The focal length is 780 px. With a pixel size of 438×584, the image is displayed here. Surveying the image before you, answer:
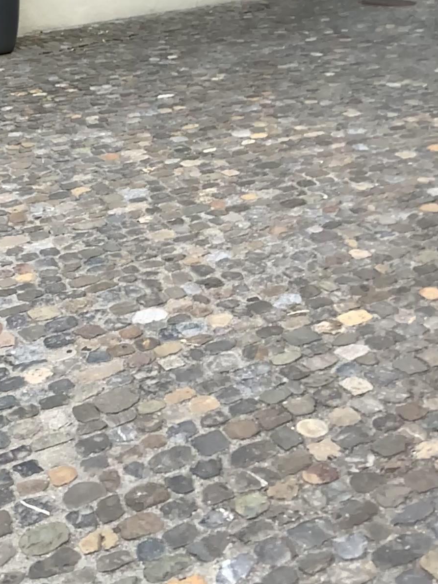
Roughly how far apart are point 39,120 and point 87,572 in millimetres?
3545

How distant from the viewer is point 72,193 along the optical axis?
3887 millimetres

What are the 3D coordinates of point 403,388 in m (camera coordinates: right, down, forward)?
(0.59, 0.31, 2.54)

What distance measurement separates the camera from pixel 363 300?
3.04 meters

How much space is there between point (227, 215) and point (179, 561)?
2097 millimetres

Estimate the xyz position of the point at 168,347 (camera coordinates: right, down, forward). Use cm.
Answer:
(-18, 20, 271)

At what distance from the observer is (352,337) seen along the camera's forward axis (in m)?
2.81

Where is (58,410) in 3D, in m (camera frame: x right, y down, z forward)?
(-0.50, 0.37, 2.40)

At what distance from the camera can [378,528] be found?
2.01 m

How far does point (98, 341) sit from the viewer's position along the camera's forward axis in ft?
8.98

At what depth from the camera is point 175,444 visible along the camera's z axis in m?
2.28

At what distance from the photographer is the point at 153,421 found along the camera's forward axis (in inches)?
93.2

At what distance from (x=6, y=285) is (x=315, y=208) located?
1.58m

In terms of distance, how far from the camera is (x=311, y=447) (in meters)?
2.28

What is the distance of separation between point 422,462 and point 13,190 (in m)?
2.51

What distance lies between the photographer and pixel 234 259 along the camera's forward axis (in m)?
3.32
